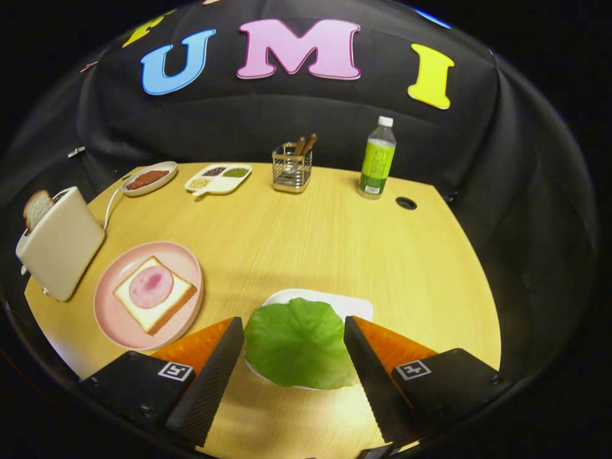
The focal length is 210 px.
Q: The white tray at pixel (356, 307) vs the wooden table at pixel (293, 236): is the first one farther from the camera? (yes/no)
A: No.
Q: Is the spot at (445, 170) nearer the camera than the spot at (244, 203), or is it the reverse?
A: The spot at (244, 203).
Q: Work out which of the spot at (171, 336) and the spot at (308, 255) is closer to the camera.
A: The spot at (171, 336).
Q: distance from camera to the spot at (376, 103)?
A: 49.7 centimetres.
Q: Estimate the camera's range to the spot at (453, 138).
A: 54.5 centimetres.
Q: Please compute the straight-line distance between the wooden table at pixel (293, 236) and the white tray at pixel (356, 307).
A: 17.0 centimetres.
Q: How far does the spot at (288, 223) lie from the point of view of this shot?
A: 37.7 centimetres.
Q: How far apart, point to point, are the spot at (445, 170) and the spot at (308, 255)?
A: 70.9 centimetres.
